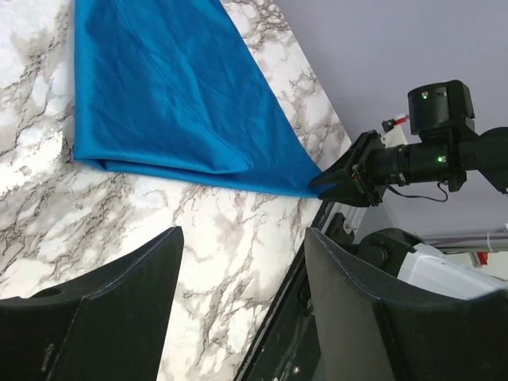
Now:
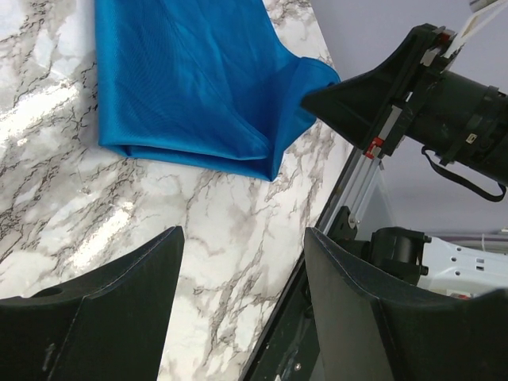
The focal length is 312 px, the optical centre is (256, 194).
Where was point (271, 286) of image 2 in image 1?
[263, 290]
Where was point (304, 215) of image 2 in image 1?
[295, 222]
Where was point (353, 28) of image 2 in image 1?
[332, 45]
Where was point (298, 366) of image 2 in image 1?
[296, 369]
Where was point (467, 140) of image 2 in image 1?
moved
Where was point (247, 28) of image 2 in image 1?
[225, 55]
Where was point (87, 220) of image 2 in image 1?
[81, 231]
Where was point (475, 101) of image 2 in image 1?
moved
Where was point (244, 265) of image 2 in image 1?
[234, 271]
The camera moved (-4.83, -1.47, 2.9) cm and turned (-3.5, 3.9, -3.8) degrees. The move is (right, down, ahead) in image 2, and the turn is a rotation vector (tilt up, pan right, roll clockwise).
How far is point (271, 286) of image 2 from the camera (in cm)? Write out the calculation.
In image 1: (263, 290)
Lens distortion: small
Corrected for the turn = (263, 290) rotated by (3.5, -3.9, 3.8) degrees = (236, 269)
Shift in x = 236 - 271 = -35 px
Pixels from centre = 236 - 256 = -20 px
Depth = (focal length * move right - pixels from centre * move ahead) / shift = (312 * (-4.83) - (-20) * 2.9) / (-35) = (-1506.96 - (-58)) / (-35) = -1448.96 / (-35) = 41.4 cm
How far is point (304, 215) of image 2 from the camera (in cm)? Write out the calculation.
In image 1: (295, 222)
Lens distortion: small
Corrected for the turn = (295, 222) rotated by (3.5, -3.9, 3.8) degrees = (272, 205)
Shift in x = 272 - 304 = -32 px
Pixels from centre = 272 - 256 = 16 px
Depth = (focal length * move right - pixels from centre * move ahead) / shift = (312 * (-4.83) - 16 * 2.9) / (-32) = (-1506.96 - 46.4) / (-32) = -1553.36 / (-32) = 48.5 cm
